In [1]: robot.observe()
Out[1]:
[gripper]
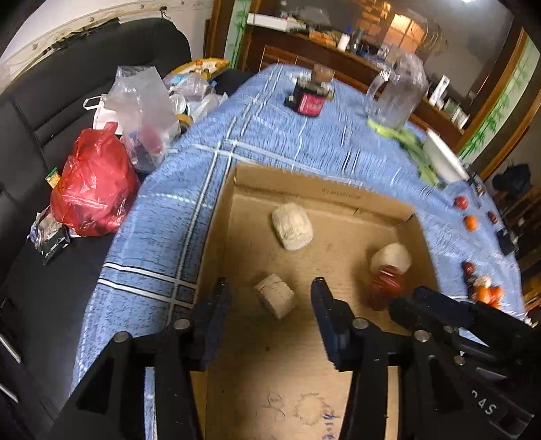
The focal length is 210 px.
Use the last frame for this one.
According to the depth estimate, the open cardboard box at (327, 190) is 7.6 in from the camera.
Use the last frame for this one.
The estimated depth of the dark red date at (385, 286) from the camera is 5.4 in.
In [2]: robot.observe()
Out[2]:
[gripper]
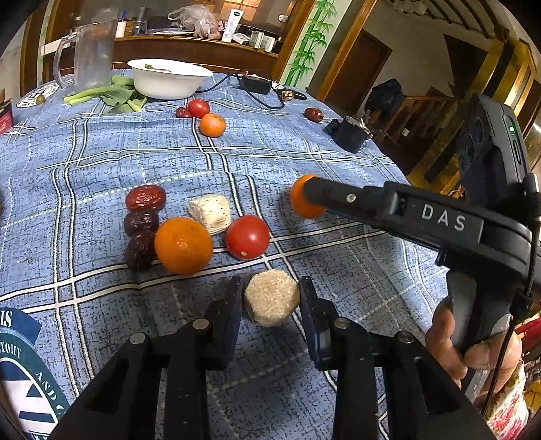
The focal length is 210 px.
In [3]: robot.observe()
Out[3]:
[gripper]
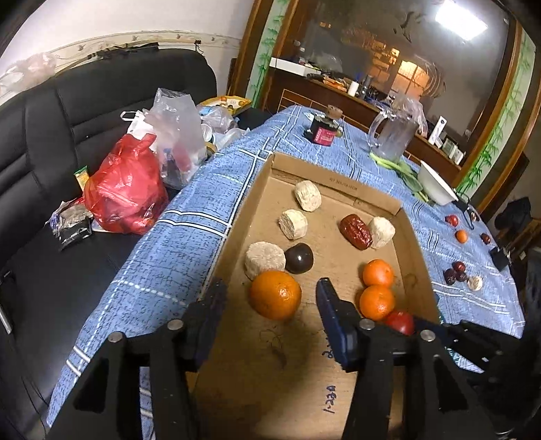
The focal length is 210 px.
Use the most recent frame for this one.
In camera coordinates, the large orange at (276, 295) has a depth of 5.2 in.
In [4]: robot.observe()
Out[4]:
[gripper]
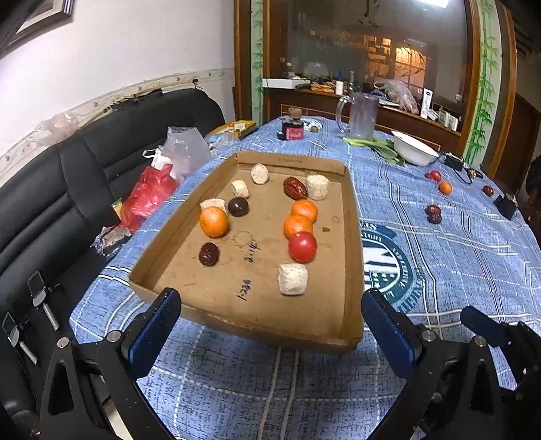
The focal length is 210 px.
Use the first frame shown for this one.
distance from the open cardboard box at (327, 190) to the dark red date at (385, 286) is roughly 4.0 in
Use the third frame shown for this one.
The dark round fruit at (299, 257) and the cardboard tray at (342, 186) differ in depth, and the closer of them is the dark round fruit.
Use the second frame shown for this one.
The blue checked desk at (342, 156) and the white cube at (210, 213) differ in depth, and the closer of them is the white cube.
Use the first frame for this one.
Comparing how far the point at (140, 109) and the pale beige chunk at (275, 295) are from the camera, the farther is the point at (140, 109).
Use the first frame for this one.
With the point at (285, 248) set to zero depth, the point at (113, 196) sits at 8.8 in.
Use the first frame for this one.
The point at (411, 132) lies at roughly 17.2 in from the camera.
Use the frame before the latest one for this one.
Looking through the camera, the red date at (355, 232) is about 8.9 in away.
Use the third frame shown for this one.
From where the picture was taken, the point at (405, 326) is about 5.2 in away.
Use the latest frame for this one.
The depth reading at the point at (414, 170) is 17.3 in.
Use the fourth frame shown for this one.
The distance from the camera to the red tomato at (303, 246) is 8.3 in.
